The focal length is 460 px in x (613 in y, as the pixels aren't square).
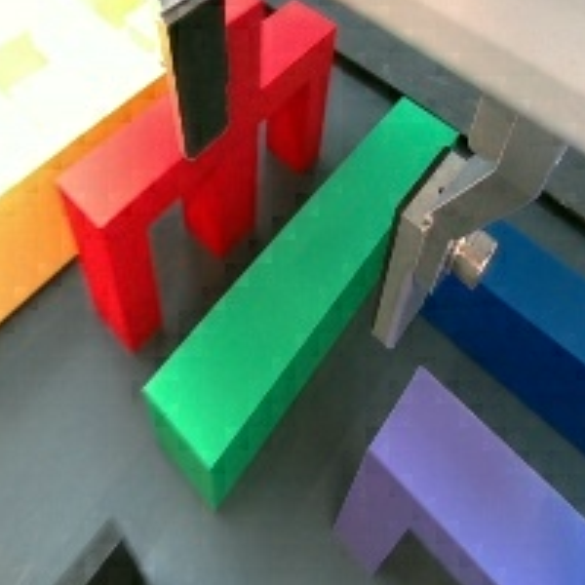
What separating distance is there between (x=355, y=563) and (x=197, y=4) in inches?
6.64

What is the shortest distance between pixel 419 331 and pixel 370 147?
0.258 feet

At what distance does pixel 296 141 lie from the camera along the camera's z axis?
27.8 centimetres

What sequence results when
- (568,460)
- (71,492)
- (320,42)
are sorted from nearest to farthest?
(71,492), (568,460), (320,42)

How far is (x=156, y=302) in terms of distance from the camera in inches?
8.57

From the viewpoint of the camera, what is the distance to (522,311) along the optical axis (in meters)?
0.21

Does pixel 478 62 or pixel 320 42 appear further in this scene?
pixel 320 42

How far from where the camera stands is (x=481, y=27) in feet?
0.21

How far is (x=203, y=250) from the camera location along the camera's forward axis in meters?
0.25

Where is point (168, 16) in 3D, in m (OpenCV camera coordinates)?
(-0.041, -0.068, 0.149)

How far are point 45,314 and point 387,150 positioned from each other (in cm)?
19.1

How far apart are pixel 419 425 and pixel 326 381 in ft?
0.28

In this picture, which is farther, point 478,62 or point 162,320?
point 162,320

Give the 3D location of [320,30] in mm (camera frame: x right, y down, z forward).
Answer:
(14, -104, 244)

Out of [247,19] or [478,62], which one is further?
[247,19]

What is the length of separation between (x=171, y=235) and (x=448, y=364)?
0.519 feet

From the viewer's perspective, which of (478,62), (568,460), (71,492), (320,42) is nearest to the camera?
(478,62)

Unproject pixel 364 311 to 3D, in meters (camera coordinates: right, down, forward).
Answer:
(0.038, 0.008, 0.245)

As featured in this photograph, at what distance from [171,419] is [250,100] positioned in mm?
115

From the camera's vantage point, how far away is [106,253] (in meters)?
0.18

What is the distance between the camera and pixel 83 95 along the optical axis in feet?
0.73

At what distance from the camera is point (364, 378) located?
8.90 inches

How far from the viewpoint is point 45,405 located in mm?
202
